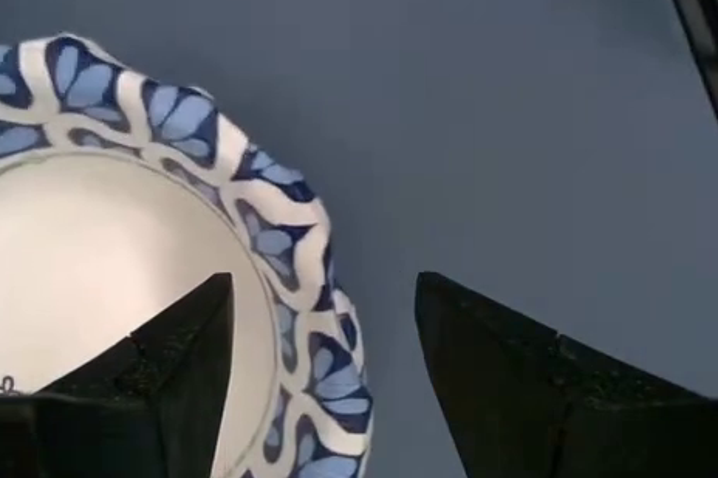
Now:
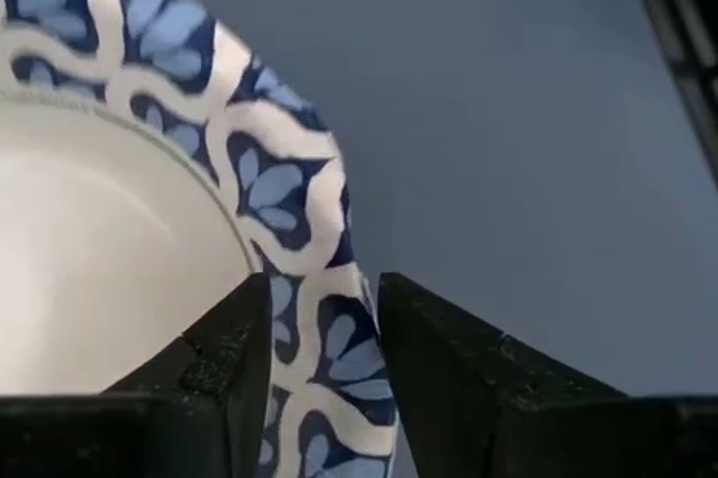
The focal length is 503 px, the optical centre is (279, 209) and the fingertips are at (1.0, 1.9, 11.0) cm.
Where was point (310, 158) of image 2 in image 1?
[297, 225]
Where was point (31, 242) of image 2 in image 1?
[100, 258]
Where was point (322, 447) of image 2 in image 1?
[310, 443]
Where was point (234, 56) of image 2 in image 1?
[234, 141]
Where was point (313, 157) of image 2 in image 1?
[300, 224]
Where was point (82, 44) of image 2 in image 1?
[118, 126]
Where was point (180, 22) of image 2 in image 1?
[191, 114]
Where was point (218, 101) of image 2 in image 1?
[225, 175]
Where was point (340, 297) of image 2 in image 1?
[321, 334]
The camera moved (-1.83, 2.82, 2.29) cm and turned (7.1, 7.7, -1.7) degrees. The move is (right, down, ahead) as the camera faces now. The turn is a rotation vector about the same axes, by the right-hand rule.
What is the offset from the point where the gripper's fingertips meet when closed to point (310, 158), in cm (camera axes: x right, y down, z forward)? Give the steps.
Same point in image 1: (297, 225)
Lens distortion: small
Without the rotation = (297, 225) rotated by (-7.1, -7.7, 1.7) degrees = (228, 288)
Disparity in y = 288 - 158 = 130 px
Pixels from centre = 288 - 209 = 79 px
Depth = (focal length * move down - pixels from centre * move ahead) / disparity = (503 * 2.82 - 79 * 2.29) / 130 = (1418.46 - 180.91) / 130 = 1237.55 / 130 = 9.5 cm
Right of the camera = (x - centre x) * depth / focal length = (310 - 279) * 9.5 / 503 = 0.6 cm
Down from the camera = (y - centre y) * depth / focal length = (158 - 209) * 9.5 / 503 = -1.0 cm
From the fingertips = (right, down, depth) - fingertips = (0.6, -1.0, 9.5) - (1.0, 1.9, 11.0) = (-0.4, -2.9, -1.5) cm
Between the fingers? no
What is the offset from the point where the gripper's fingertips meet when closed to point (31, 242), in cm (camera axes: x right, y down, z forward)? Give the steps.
Same point in image 1: (100, 258)
Lens distortion: small
Without the rotation = (100, 258) rotated by (-7.1, -7.7, 1.7) degrees = (12, 320)
Disparity in y = 320 - 242 = 78 px
Pixels from centre = 320 - 209 = 111 px
Depth = (focal length * move down - pixels from centre * move ahead) / disparity = (503 * 2.82 - 111 * 2.29) / 78 = (1418.46 - 254.19) / 78 = 1164.27 / 78 = 14.9 cm
Right of the camera = (x - centre x) * depth / focal length = (31 - 279) * 14.9 / 503 = -7.3 cm
Down from the camera = (y - centre y) * depth / focal length = (242 - 209) * 14.9 / 503 = 1.0 cm
From the fingertips = (right, down, depth) - fingertips = (-7.3, 1.0, 14.9) - (1.0, 1.9, 11.0) = (-8.3, -0.9, 3.9) cm
Between the fingers? no
